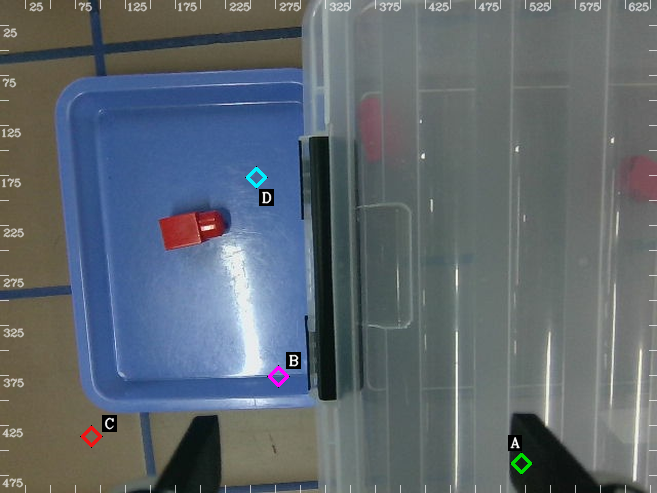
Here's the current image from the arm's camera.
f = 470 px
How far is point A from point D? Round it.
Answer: 39 cm.
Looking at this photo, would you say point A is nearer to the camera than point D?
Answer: Yes.
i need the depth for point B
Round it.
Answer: 50 cm.
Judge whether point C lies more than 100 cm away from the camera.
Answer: No.
